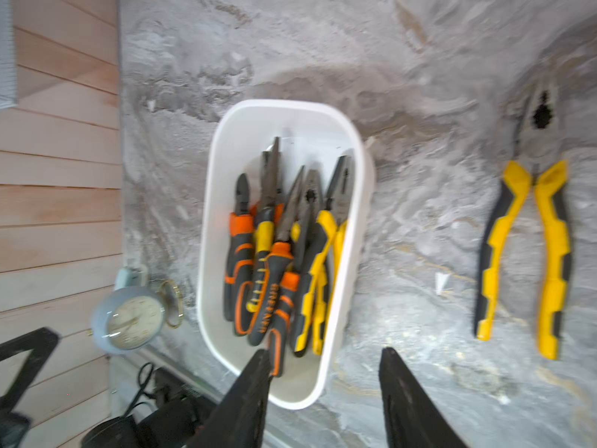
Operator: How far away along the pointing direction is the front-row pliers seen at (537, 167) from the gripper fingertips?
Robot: Approximately 10.4 cm.
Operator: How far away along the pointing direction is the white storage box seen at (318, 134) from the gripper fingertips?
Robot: Approximately 21.1 cm.
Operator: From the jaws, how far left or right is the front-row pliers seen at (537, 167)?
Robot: Probably 13.9 cm to the right.
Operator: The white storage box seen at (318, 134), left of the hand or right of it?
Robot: Should be left.
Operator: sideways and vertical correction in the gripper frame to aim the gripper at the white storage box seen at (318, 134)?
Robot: Go 1.4 cm to the left and 4.6 cm up.
